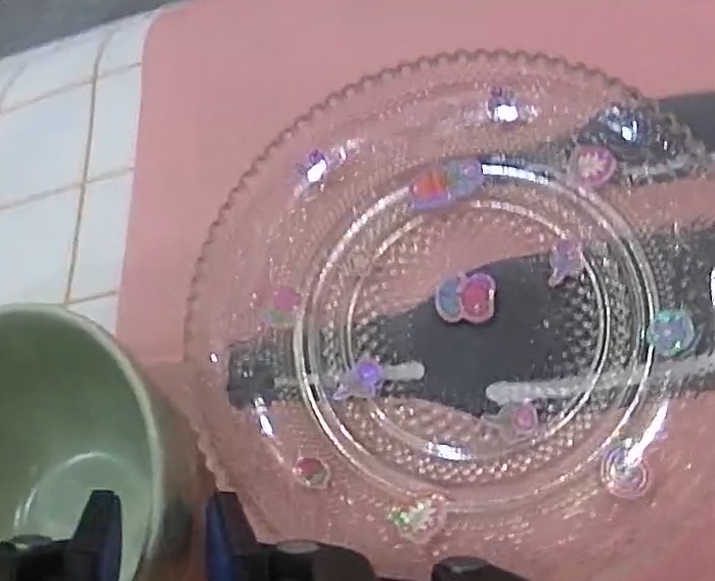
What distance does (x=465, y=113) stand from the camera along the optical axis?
21.6 centimetres

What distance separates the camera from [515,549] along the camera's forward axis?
16.6cm

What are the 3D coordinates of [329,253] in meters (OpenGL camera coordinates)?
(-0.007, 0.010, -0.210)

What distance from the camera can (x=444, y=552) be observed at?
0.169 meters

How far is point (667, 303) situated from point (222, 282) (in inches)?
4.78

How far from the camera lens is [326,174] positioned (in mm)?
221

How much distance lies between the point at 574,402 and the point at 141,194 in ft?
0.485

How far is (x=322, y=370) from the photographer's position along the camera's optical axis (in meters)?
0.196

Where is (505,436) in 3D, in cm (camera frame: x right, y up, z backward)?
(3.6, -3.3, -17.7)

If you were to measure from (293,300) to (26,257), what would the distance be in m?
0.102

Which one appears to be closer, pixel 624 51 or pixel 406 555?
pixel 406 555

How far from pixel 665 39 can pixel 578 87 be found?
35mm

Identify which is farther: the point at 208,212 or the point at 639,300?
the point at 208,212

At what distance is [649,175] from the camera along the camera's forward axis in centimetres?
19.3

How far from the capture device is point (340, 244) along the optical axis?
0.210 meters

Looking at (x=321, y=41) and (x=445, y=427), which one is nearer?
(x=445, y=427)

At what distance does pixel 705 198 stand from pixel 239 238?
131 millimetres

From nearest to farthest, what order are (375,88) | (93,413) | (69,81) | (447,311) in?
(93,413) → (447,311) → (375,88) → (69,81)

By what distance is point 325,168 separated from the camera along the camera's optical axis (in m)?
0.221

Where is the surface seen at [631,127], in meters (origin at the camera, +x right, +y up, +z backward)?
(0.077, 0.044, -0.200)

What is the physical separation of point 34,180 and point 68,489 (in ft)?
0.443

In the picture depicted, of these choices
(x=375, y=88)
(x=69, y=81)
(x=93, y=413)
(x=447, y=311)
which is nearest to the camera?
(x=93, y=413)

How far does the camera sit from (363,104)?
0.228 m
